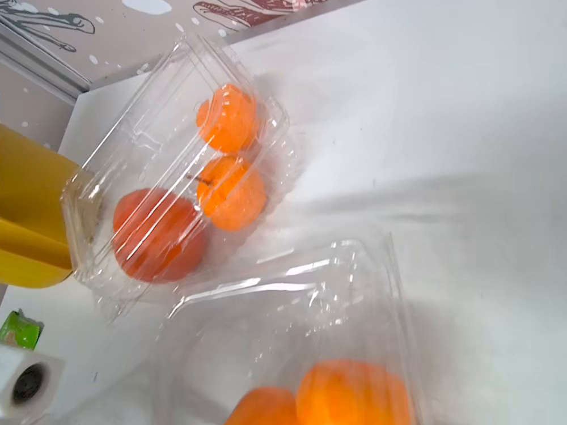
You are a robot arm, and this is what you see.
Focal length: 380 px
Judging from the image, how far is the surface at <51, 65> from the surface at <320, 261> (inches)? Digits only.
24.3
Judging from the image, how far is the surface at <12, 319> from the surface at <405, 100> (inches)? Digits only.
21.4
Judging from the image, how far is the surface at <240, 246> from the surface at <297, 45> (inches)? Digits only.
7.7
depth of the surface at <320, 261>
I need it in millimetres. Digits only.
286
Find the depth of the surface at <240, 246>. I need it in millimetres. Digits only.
343
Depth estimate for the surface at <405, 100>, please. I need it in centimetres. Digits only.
29.3
